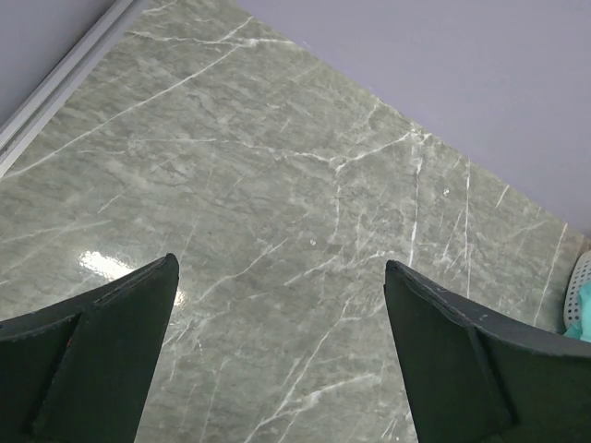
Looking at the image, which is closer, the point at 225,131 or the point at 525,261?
the point at 225,131

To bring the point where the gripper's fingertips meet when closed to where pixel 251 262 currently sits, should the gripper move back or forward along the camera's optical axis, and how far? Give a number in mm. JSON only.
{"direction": "forward", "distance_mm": 272}

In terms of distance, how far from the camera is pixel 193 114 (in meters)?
0.444

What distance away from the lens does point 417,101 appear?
0.555m

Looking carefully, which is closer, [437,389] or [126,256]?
[437,389]

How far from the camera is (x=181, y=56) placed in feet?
1.508

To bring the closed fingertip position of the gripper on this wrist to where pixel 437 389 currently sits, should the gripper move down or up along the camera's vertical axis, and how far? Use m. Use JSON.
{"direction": "down", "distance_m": 0.026}

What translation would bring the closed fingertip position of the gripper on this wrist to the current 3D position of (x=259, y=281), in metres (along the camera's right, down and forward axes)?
(-0.034, 0.049, 0.270)

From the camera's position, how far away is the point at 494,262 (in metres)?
0.568

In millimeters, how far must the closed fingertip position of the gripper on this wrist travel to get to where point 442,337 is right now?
73

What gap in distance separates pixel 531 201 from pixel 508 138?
0.159m

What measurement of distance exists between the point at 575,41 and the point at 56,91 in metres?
0.585

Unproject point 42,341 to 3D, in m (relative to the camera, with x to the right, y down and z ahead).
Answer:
(-0.050, 0.023, 0.071)

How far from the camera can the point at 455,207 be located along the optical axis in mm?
569

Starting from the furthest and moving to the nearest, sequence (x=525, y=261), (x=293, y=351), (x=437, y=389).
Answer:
(x=525, y=261) → (x=293, y=351) → (x=437, y=389)

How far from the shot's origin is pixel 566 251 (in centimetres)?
64.3

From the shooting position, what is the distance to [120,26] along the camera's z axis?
1.447 ft

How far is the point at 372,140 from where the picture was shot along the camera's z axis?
21.32 inches

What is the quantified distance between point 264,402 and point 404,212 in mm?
318

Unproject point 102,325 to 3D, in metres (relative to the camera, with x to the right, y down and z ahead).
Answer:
(-0.049, 0.026, 0.092)

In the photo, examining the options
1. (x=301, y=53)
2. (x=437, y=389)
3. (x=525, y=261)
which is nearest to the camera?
(x=437, y=389)

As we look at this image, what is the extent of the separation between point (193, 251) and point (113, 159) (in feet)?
0.440

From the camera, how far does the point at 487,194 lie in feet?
1.984

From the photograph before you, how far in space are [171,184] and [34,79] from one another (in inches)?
7.36

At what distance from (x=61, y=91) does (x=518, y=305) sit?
2.262 feet

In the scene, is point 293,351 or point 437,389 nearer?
point 437,389

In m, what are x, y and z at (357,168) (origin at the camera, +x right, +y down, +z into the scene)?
(0.091, -0.079, 0.517)
